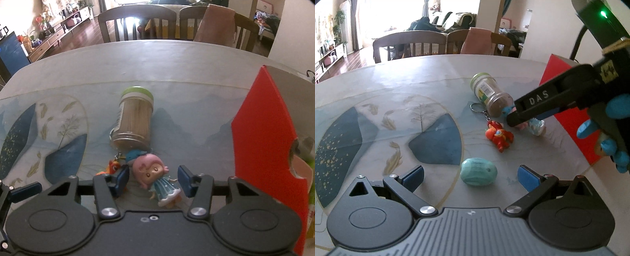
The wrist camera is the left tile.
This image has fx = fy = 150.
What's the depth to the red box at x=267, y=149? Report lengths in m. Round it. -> 0.10 m
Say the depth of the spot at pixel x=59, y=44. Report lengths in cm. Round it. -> 212 cm
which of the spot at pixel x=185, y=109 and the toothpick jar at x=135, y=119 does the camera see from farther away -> The spot at pixel x=185, y=109
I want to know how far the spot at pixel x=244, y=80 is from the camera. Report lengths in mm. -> 254 mm
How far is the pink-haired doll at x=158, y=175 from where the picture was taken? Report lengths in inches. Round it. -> 6 in
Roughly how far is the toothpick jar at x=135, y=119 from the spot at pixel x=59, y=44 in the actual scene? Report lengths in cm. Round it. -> 313 cm
